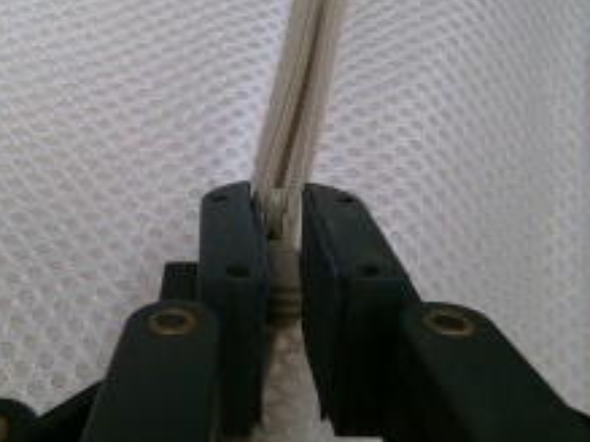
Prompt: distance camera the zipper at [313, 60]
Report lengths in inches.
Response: about 6.0in

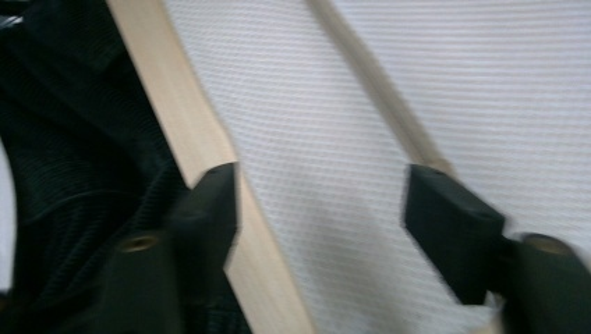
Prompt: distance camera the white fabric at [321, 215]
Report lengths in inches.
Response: about 5.7in

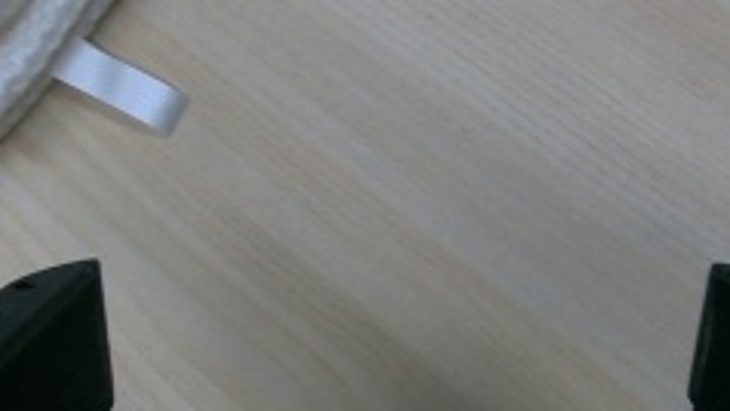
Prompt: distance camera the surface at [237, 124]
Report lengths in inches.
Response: about 6.0in

